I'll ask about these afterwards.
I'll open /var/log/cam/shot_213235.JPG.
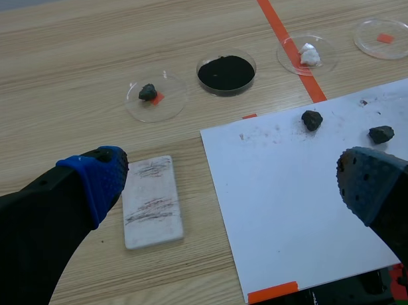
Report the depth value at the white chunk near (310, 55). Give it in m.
~0.383 metres
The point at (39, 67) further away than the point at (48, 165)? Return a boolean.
true
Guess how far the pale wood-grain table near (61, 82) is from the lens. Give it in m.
~0.413 metres
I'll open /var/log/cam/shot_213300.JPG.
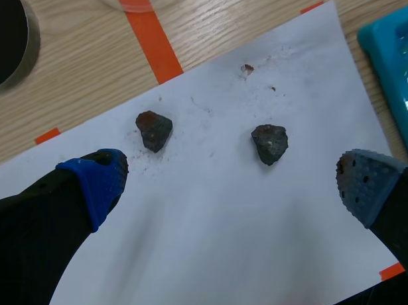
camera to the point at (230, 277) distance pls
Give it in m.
~0.197 metres
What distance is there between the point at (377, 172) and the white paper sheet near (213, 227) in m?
~0.132 metres
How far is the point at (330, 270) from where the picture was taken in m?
~0.196 metres
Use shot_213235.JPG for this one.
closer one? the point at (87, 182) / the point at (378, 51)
the point at (87, 182)
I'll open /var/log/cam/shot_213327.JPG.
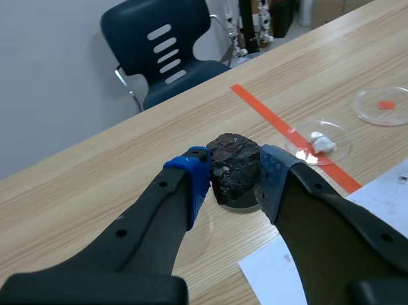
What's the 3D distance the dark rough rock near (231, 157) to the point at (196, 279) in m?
~0.208 metres
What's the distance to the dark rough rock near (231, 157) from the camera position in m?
~0.142 metres
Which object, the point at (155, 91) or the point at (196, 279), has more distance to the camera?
the point at (155, 91)
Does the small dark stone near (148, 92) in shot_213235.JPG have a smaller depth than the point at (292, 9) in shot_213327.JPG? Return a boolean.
true
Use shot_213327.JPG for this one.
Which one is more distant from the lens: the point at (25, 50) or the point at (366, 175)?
the point at (25, 50)
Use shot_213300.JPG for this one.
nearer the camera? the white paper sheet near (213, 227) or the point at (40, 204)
the point at (40, 204)
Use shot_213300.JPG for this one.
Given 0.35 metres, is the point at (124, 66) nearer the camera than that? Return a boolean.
true
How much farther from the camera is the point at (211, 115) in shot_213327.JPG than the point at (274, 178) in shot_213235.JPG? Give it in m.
0.188 metres
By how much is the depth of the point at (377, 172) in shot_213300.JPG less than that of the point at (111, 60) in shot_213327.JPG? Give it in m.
0.977 metres
